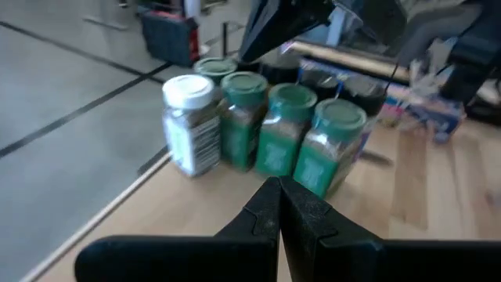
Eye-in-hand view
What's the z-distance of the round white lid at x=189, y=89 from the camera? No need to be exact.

Roughly 23 cm.

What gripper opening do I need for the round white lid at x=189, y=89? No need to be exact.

Roughly 4 cm.

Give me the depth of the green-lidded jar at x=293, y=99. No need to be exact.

Close to 23 cm.

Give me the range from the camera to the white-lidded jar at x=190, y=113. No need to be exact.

I'd estimate 23 cm.

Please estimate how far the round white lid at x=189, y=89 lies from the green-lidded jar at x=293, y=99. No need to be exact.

I'd say 10 cm.

